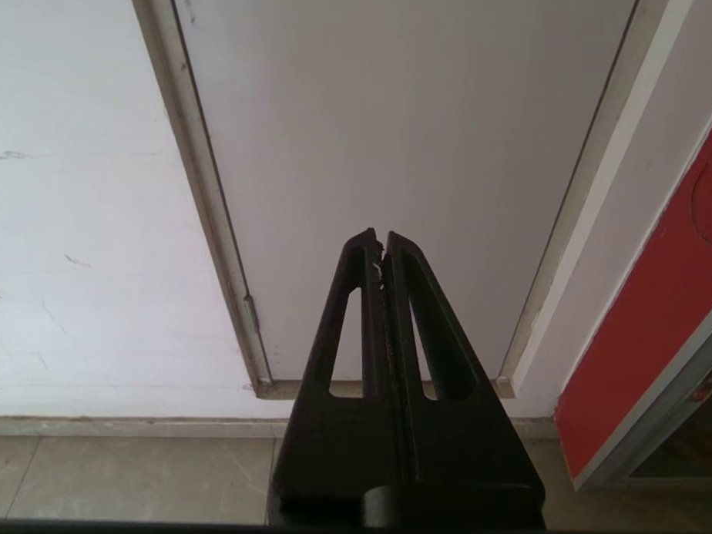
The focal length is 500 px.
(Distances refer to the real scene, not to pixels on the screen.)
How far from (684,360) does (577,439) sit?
387mm

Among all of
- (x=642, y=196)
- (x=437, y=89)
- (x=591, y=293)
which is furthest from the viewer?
(x=591, y=293)

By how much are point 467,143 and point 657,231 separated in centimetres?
30.0

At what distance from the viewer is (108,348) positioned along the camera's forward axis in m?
0.966

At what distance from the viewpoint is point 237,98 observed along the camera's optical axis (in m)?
0.622

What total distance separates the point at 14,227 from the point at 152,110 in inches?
12.94

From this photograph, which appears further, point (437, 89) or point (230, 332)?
point (230, 332)

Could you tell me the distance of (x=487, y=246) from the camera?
81.2 cm

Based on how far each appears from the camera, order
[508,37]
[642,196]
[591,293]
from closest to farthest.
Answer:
[508,37], [642,196], [591,293]

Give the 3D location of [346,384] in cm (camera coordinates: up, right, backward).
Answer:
(-26.0, -2.3, -111.1)

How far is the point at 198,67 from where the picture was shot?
0.594m

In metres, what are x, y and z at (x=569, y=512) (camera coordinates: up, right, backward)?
(-0.531, 0.460, -1.099)

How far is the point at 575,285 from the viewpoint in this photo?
0.826 metres

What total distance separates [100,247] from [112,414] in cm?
58.6

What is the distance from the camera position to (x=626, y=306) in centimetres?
80.0

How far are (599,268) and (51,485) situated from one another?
4.137 feet

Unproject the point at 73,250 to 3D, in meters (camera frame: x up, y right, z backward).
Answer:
(0.026, -0.445, -0.771)

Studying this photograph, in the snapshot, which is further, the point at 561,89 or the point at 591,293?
the point at 591,293

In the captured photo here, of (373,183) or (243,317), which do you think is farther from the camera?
(243,317)

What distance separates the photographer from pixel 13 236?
0.748 meters

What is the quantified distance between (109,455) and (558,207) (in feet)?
3.743

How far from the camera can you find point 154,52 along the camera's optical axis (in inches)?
22.01

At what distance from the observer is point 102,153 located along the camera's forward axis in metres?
0.644
